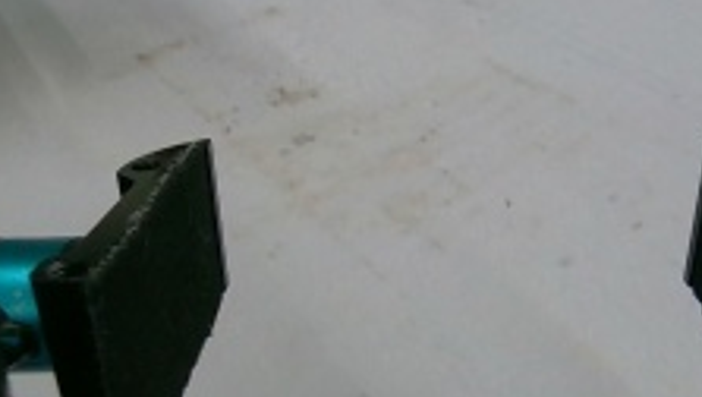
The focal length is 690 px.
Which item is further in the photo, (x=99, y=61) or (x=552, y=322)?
(x=99, y=61)

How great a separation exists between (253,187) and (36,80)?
124mm

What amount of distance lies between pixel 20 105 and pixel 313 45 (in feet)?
0.41

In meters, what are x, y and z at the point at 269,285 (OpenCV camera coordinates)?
(-0.025, 0.027, 0.215)

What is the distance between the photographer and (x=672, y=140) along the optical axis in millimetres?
263

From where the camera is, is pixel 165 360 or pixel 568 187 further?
pixel 568 187

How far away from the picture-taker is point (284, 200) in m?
0.24

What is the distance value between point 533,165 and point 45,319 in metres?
0.21

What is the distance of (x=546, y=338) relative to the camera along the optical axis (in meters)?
0.20

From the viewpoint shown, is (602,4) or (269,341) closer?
(269,341)

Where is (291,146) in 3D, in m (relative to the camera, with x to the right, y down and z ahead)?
(-0.022, -0.020, 0.266)

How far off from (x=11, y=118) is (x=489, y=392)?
21.8 centimetres

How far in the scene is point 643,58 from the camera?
0.31m

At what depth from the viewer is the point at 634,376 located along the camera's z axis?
18.5 cm

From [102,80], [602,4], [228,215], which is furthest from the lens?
[602,4]

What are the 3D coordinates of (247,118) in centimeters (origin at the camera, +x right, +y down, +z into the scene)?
(-4.1, -3.2, 28.1)

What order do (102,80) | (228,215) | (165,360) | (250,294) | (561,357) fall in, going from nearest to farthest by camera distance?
1. (165,360)
2. (561,357)
3. (250,294)
4. (228,215)
5. (102,80)

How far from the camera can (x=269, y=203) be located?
0.795ft

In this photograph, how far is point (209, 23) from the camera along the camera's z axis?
0.34 meters

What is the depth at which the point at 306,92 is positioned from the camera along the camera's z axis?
292mm

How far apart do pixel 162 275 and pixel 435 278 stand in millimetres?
135

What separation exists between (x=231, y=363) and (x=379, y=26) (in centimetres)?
19.6

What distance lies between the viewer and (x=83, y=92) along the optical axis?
11.66 inches
